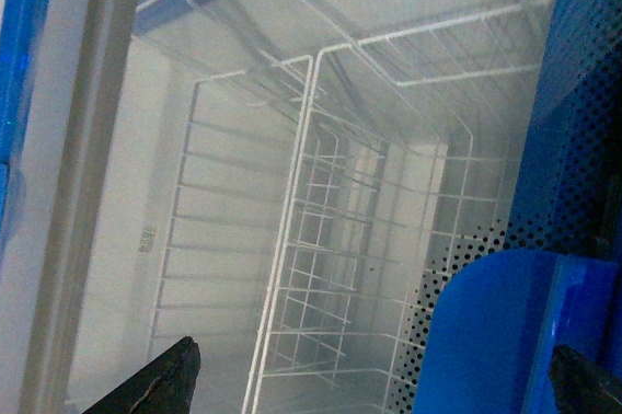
Would you say the blue lid handle @ (497, 377) is less than 2.4 inches from the gripper's fingertips? Reply YES or NO.
YES
